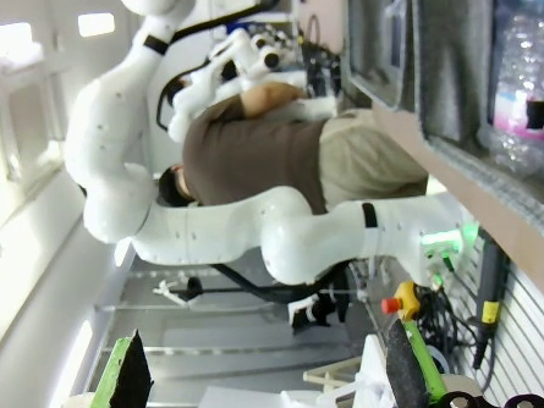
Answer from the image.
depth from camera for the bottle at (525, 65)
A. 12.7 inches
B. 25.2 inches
A
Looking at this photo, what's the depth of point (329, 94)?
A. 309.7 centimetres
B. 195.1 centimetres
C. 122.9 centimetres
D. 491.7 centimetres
B
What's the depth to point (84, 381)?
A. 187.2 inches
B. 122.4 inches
B
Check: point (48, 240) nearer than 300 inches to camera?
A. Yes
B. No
A
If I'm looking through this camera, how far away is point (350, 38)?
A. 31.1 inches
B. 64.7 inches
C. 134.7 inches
A
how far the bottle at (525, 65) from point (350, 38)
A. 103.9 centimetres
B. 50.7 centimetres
B
